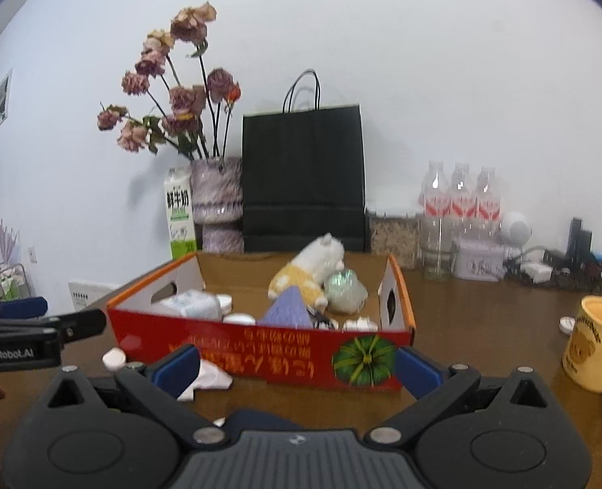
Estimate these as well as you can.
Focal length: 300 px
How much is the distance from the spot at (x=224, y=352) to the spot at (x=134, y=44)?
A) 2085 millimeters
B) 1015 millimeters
B

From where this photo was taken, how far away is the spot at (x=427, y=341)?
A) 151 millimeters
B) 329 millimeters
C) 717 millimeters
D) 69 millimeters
B

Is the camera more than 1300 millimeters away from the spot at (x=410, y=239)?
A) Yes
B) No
B

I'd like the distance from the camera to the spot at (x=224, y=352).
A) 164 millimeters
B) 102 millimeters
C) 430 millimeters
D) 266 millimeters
D

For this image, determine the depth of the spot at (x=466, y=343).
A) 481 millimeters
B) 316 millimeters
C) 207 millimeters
B

